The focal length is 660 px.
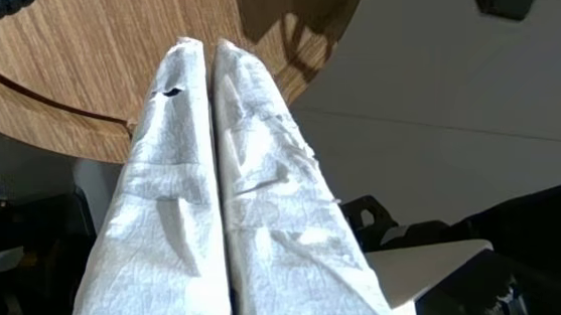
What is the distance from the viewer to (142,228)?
0.09 m

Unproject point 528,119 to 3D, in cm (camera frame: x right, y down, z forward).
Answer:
(32.8, -5.6, 96.9)

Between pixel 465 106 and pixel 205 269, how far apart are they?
0.98 m

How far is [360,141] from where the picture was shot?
1.12 metres

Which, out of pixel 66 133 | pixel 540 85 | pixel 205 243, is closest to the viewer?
pixel 205 243

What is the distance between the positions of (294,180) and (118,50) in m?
0.19

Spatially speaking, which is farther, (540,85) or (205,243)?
(540,85)

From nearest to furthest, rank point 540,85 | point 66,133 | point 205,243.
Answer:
point 205,243 < point 66,133 < point 540,85

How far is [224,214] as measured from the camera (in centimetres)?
9.5

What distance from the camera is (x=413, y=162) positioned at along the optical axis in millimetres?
1071

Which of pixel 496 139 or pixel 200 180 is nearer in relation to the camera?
pixel 200 180

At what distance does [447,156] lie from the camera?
103.8cm

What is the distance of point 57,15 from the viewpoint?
0.24 metres

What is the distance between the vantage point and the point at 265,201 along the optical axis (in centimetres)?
9.5

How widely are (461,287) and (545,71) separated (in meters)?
0.70

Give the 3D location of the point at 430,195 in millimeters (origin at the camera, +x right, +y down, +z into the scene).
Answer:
(217, 54, 1052)

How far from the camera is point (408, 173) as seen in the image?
107.5 cm

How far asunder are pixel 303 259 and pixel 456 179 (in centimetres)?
97.4

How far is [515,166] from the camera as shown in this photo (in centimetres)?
98.0

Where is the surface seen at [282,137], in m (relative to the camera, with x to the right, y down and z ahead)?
(0.000, -0.003, 0.107)

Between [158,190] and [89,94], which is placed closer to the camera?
[158,190]
